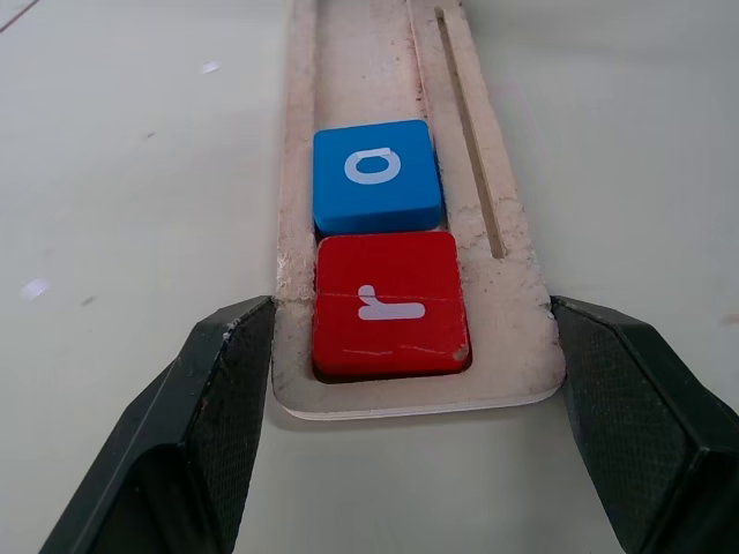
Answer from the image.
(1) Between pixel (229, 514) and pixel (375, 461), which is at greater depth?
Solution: Pixel (375, 461) is the farther one.
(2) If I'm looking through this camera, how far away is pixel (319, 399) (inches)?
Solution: Approximately 3.6 in.
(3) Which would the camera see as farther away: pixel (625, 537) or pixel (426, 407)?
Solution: It would be pixel (426, 407).
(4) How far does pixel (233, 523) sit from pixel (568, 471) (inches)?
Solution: Around 2.5 in, point to point.
